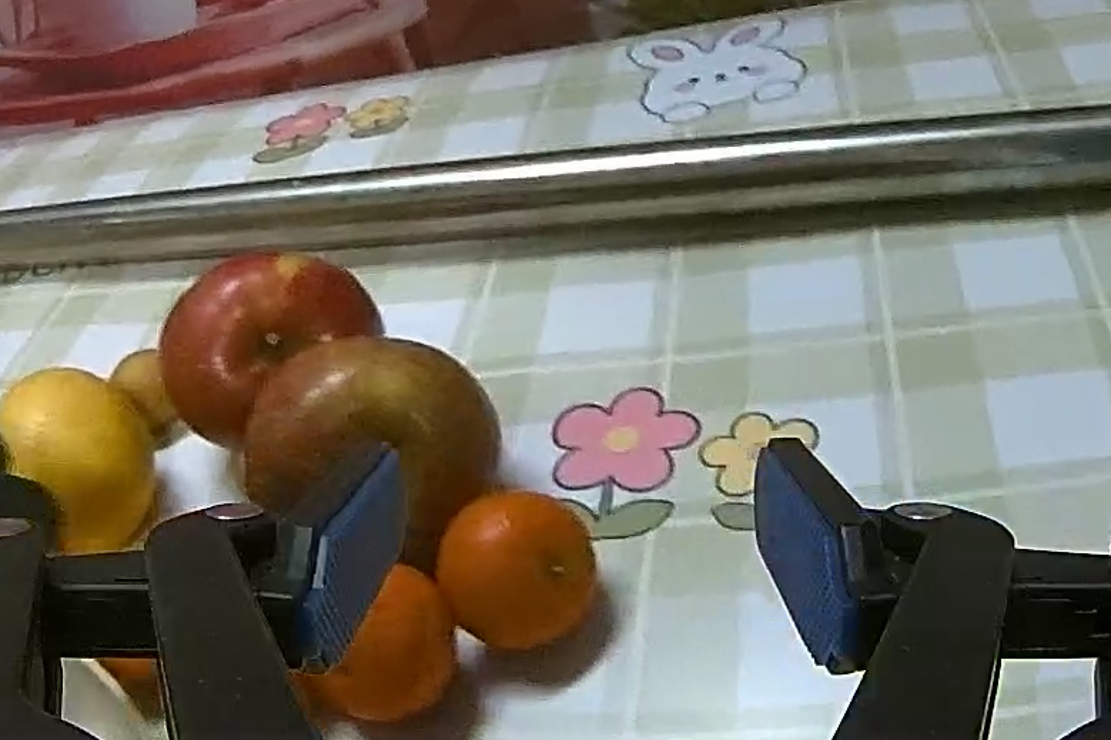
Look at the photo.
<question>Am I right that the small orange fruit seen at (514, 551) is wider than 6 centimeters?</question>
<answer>Nope.</answer>
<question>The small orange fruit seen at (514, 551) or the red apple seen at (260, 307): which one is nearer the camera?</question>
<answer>The small orange fruit.</answer>
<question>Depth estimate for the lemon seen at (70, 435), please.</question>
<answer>27.0 centimeters.</answer>
